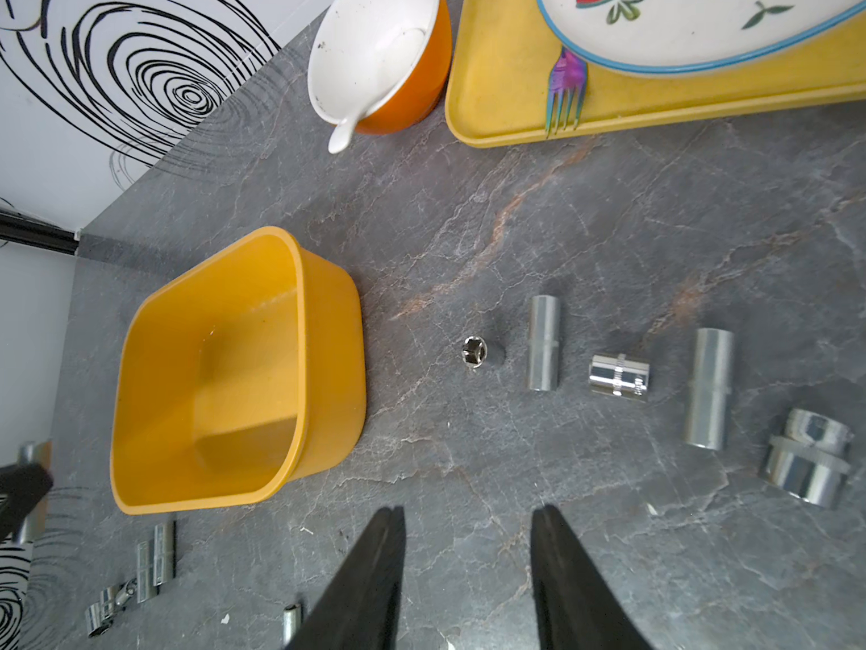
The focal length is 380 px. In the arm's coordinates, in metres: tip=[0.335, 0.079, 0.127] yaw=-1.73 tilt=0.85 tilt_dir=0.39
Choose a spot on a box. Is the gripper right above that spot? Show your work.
Box: at (226, 368)
Going straight down, the gripper lands at: (587, 466)
Offset right in the picture ~ -0.329 m
Offset up in the picture ~ 0.058 m
Picture right, in the arm's axes = (cos(yaw), sin(yaw)) = (cos(-1.73), sin(-1.73)) = (-0.159, -0.987)
Picture up, in the arm's axes = (-sin(yaw), cos(yaw)) = (0.987, -0.159)
Move = offset right * picture right + offset up * picture up = -0.329 * (-0.159, -0.987) + 0.058 * (0.987, -0.159) = (0.110, 0.316) m
New position = tip + move = (0.335, 0.079) + (0.110, 0.316) = (0.445, 0.395) m
Length of the move = sqrt(0.110**2 + 0.316**2) = 0.335 m
Lined up (within 0.02 m)? 0.335 >= 0.02, so no
